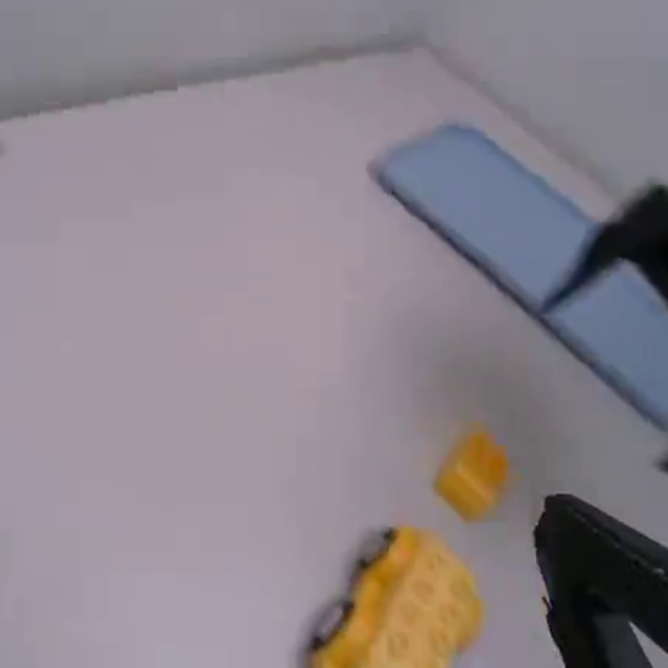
Before approaching the yellow car at pixel <417, 610>, how far must I move horizontally and vertically to be lined up? Answer in centimeters. Say it as you would aloud.
Right by seven centimetres; down by sixteen centimetres.
What is the depth gap between the gripper fingertips and the yellow car at pixel <417, 610>, along the approach direction only? Answer in centimeters. Say it as you would aloud.
Ten centimetres.
